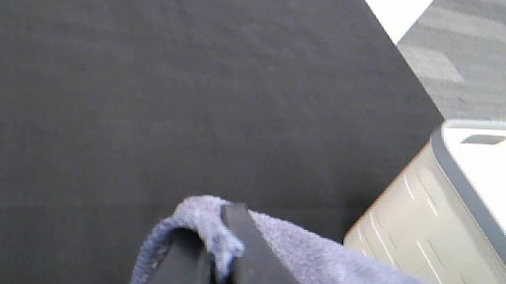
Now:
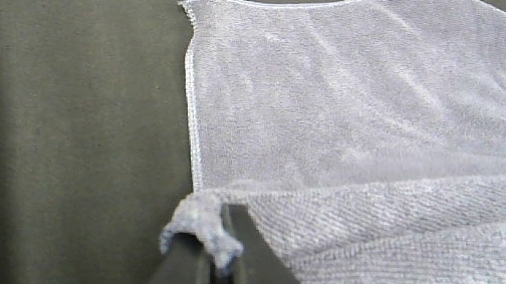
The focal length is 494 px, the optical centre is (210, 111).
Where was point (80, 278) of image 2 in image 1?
out of view
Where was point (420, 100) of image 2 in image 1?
out of view
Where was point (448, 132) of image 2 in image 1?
out of view
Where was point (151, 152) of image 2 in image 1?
out of view
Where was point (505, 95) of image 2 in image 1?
out of view
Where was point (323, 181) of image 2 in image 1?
out of view
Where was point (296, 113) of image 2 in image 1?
out of view
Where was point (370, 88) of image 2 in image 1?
out of view
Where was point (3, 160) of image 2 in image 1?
out of view
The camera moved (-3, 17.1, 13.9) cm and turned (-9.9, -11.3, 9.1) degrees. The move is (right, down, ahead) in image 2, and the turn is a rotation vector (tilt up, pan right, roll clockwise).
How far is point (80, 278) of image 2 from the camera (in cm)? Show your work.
Match in image 1: out of view, so can't triangulate
Estimated depth ~ 24.0 cm
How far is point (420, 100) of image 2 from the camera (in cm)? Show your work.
Match in image 1: out of view, so can't triangulate
Estimated depth ~ 33.3 cm
